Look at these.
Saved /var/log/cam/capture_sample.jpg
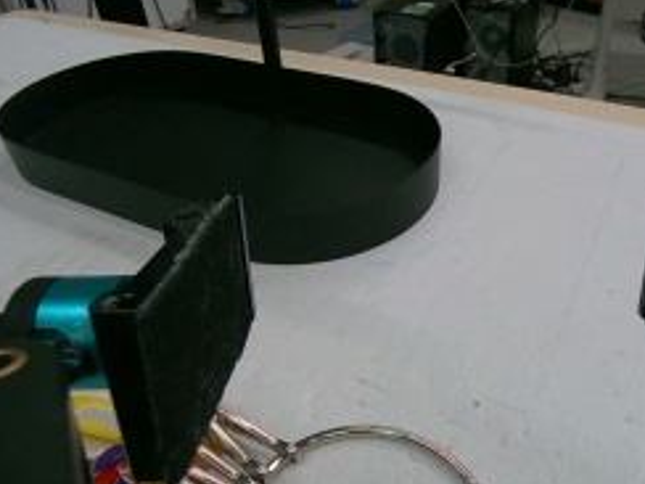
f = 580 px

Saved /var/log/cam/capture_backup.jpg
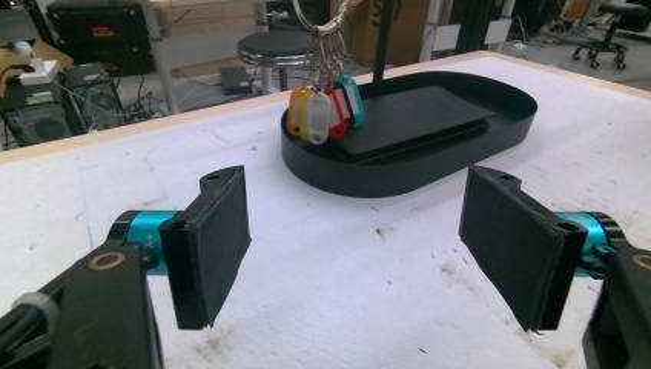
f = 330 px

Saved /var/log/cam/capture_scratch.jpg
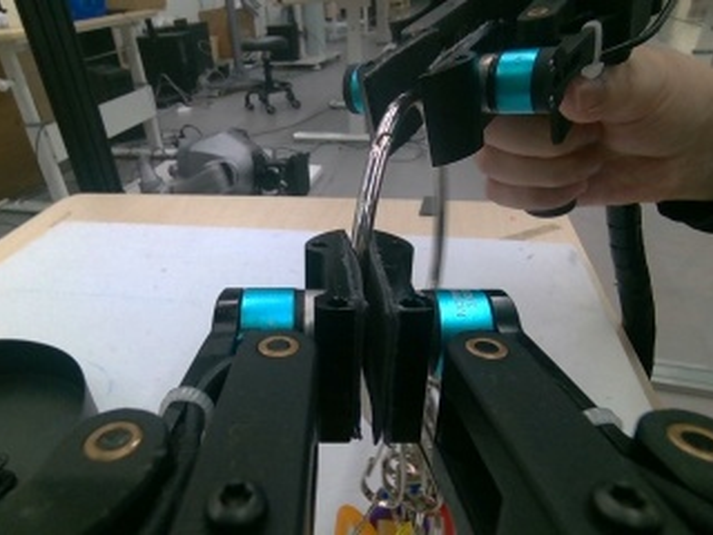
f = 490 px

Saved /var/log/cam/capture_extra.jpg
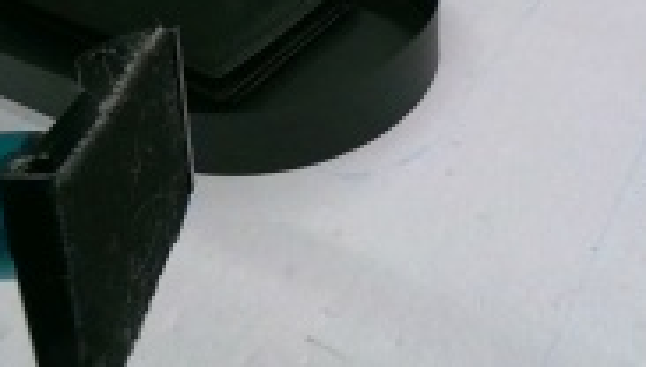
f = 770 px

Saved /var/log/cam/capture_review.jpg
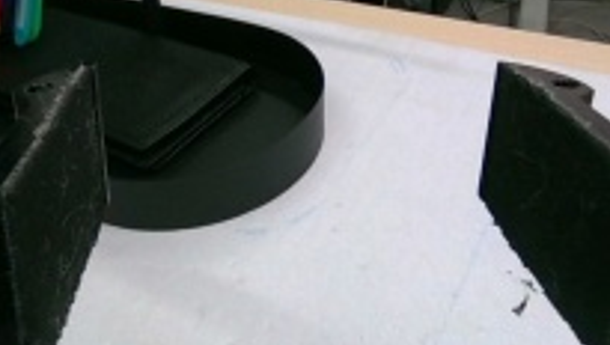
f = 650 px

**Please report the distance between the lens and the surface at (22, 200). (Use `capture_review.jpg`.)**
In camera coordinates, the surface at (22, 200) has a depth of 7.6 centimeters.

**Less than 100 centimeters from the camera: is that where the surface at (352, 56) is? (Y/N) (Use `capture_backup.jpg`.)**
N

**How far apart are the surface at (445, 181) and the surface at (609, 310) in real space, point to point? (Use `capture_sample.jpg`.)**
Measured point to point, the surface at (445, 181) and the surface at (609, 310) are 12.8 centimeters apart.

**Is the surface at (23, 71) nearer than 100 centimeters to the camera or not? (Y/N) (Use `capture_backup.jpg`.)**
N

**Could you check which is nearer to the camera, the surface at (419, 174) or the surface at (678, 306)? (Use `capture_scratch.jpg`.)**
Of the surface at (419, 174) and the surface at (678, 306), the shallower in depth is the surface at (678, 306).

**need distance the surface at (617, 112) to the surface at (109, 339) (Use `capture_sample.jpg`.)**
The actual distance between the surface at (617, 112) and the surface at (109, 339) is close to 42.0 centimeters.

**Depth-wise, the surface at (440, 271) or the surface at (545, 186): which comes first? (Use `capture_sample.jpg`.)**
Of the surface at (440, 271) and the surface at (545, 186), the shallower in depth is the surface at (440, 271).

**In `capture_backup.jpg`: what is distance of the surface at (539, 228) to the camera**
From where the picture was taken, the surface at (539, 228) is about 7.3 centimeters away.

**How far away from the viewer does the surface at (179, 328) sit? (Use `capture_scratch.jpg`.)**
Relative to the camera, the surface at (179, 328) sits at a depth of 33.0 centimeters.

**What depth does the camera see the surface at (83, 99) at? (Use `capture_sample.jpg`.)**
The camera is separated from the surface at (83, 99) by 45.8 centimeters.

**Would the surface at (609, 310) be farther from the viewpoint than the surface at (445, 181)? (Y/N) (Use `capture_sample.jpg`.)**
N

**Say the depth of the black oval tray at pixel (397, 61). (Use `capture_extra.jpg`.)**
The depth of the black oval tray at pixel (397, 61) is 28.3 centimeters.

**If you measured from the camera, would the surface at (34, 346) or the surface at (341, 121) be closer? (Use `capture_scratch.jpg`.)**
Weighing the surface at (34, 346) against the surface at (341, 121) for camera distance, the nearer is the surface at (34, 346).

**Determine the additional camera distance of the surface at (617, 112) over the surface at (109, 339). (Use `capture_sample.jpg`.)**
The extra depth of the surface at (617, 112) over the surface at (109, 339) is 32.6 centimeters.

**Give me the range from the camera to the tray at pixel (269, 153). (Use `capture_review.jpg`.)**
Along the camera's viewing axis, the tray at pixel (269, 153) is 28.8 centimeters out.

